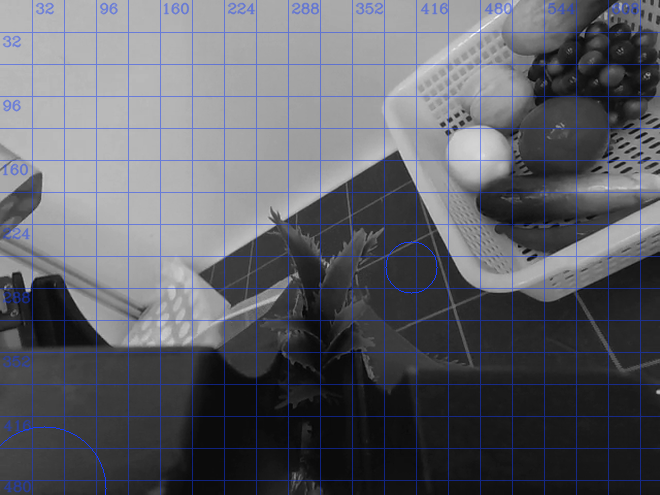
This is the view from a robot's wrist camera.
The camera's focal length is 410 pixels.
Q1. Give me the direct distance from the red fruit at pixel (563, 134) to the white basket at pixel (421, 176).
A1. 129 millimeters.

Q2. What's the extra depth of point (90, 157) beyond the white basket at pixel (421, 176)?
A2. 248 millimeters.

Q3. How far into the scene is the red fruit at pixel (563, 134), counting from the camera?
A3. 357 millimeters.

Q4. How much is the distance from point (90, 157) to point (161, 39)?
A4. 236 millimeters.

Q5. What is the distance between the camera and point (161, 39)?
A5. 515 millimeters.

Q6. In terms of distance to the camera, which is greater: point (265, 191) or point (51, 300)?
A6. Point (265, 191).

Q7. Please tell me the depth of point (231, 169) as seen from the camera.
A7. 660 millimeters.

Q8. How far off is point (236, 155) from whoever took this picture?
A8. 641 millimeters.

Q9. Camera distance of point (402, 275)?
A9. 471 millimeters.

